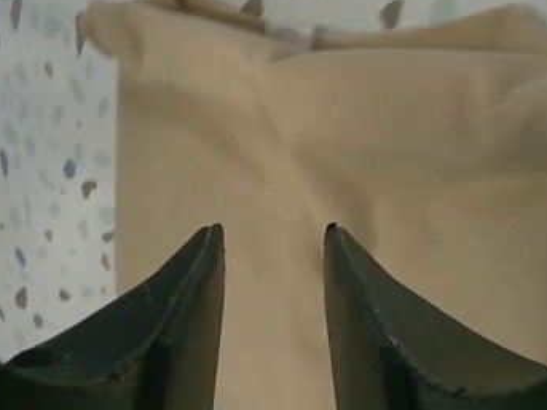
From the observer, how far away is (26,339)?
20.03 inches

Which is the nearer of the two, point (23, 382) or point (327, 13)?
point (23, 382)

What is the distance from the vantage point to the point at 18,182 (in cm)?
45.9

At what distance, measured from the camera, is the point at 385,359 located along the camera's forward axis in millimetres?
74

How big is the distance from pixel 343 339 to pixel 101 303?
341 mm

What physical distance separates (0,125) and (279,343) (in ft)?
0.958

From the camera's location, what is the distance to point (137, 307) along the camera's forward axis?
96 millimetres

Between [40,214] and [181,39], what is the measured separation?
0.252 m

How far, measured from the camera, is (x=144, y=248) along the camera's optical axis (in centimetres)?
31.2

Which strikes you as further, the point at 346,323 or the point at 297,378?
the point at 297,378

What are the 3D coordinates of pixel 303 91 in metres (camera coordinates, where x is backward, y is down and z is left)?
(-0.200, -0.036, -0.010)

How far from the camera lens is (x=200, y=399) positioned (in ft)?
0.348

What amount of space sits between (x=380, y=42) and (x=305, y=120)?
2.32 inches

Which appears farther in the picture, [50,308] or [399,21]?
[50,308]

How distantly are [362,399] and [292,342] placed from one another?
0.204m

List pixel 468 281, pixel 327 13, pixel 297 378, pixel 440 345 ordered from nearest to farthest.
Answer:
1. pixel 440 345
2. pixel 468 281
3. pixel 327 13
4. pixel 297 378

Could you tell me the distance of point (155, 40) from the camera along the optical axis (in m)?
0.259

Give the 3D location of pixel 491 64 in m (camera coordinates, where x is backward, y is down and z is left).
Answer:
(-0.179, -0.041, -0.063)

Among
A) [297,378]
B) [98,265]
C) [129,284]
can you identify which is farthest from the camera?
[98,265]

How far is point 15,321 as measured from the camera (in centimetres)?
51.5

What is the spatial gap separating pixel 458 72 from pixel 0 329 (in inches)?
18.80

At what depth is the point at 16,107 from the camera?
43.7 centimetres

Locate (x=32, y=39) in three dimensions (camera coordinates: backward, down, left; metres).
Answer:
(-0.405, -0.109, 0.158)
